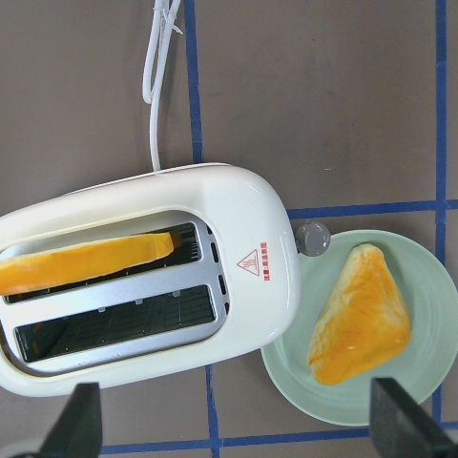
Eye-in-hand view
Estimate the straight-line distance from the gripper tips to the small knob at (313, 238). Roughly is fine. Don't use digits.
Answer: seventeen centimetres
